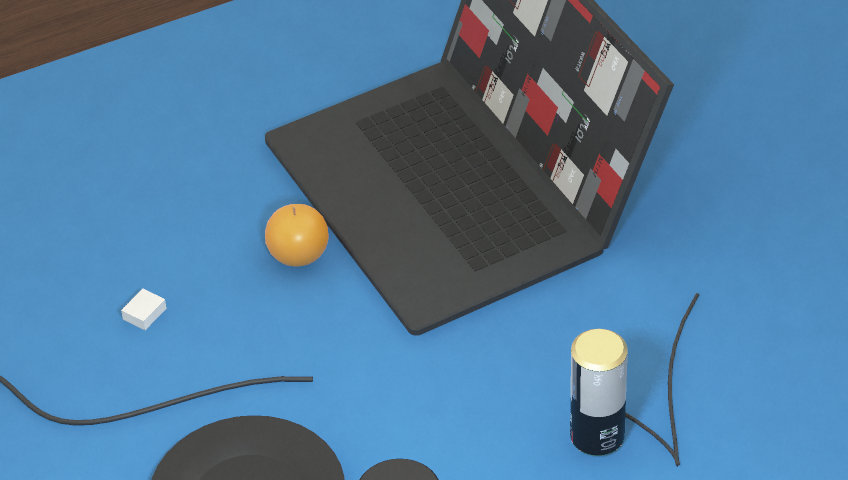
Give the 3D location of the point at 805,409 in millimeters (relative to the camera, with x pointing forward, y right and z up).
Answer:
(2440, 376, -167)

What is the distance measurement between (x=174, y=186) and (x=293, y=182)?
0.424 ft

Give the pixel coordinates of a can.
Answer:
[598,391]

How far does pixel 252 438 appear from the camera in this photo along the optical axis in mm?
2426

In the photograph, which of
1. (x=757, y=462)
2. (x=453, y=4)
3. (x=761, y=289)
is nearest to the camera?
(x=757, y=462)

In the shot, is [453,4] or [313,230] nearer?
[313,230]

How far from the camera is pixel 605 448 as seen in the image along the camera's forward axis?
2396 mm

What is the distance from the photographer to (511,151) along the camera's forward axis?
2.690 m

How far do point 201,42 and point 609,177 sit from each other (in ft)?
1.827

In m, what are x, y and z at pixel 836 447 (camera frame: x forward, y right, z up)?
(2.406, 0.400, -0.201)

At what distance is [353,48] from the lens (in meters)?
2.834

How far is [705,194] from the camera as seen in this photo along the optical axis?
8.699 feet

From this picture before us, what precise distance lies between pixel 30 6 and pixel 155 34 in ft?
4.882

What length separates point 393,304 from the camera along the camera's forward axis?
2.541 m

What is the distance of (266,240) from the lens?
8.457 ft

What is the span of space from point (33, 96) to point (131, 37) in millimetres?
141

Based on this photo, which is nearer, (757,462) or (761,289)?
(757,462)

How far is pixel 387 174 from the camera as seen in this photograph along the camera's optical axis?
105.22 inches
